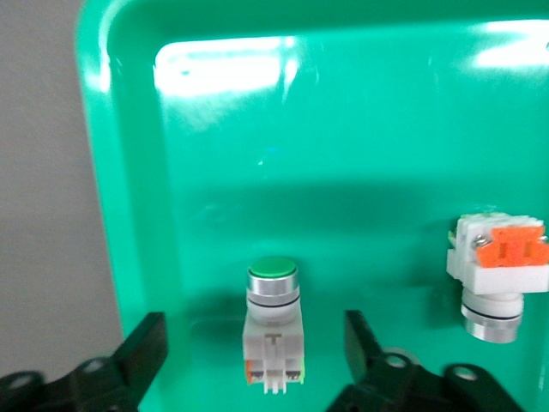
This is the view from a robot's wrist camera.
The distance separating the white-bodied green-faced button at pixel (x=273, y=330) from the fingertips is 0.9 cm.
